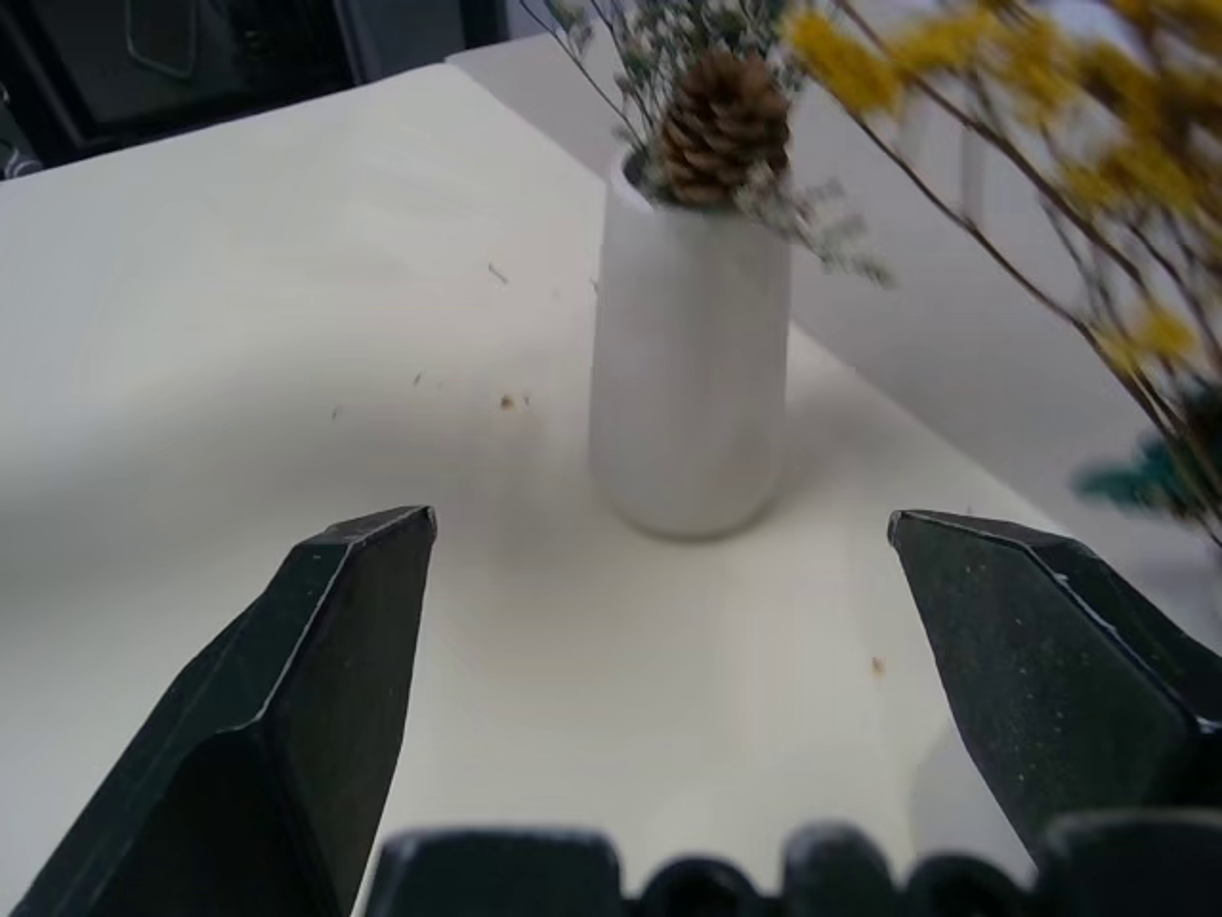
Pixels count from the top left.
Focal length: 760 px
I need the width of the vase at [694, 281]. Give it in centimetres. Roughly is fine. approx. 7 cm
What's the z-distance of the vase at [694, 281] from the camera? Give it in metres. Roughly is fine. approx. 0.23 m
